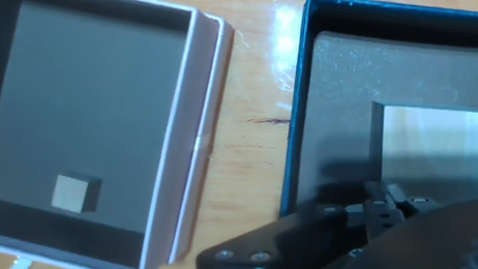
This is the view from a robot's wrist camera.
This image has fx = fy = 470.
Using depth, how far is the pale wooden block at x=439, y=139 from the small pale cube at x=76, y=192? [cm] 22.0 centimeters.
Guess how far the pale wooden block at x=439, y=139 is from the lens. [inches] 9.6 inches.
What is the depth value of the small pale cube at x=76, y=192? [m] 0.292 meters.
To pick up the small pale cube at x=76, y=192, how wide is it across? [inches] 1.0 inches.
